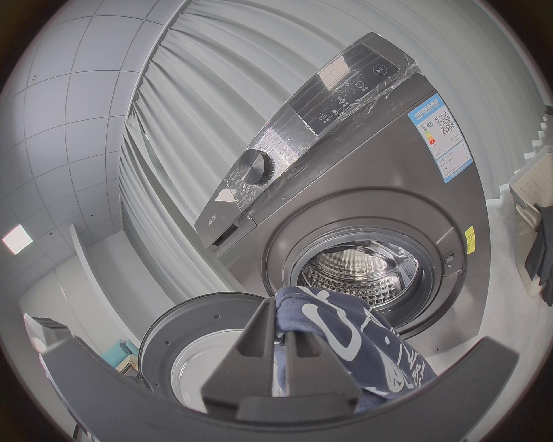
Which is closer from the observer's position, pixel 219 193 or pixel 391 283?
pixel 219 193

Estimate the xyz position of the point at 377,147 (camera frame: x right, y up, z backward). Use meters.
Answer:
(0.136, 0.099, -0.167)

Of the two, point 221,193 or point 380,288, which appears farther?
point 380,288

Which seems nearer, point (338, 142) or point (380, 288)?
point (338, 142)

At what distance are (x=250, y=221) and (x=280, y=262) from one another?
0.390 feet

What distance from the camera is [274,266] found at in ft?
1.15

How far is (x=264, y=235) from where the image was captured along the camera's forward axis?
311 millimetres

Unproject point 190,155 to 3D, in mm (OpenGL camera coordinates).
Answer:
(-684, 514, -1020)

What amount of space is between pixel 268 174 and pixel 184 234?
132.9 cm

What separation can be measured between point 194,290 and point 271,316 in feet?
7.28

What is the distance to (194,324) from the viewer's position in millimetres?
259

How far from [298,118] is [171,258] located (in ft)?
7.03

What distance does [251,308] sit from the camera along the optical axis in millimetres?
326

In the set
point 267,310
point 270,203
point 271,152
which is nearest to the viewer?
point 267,310

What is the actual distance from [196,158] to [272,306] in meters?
1.23

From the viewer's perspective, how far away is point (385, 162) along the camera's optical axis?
0.560 feet

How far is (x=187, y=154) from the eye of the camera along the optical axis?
1.03m

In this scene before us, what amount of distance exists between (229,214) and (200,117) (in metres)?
1.00

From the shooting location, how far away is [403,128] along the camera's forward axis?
14.1 centimetres

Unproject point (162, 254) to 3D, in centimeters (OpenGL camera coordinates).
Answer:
(-164.5, -49.1, -180.5)

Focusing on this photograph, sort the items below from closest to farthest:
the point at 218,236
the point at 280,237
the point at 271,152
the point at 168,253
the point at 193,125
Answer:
the point at 271,152
the point at 280,237
the point at 218,236
the point at 193,125
the point at 168,253

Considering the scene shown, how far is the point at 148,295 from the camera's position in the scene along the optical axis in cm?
251.9

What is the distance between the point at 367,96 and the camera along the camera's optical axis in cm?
13.8
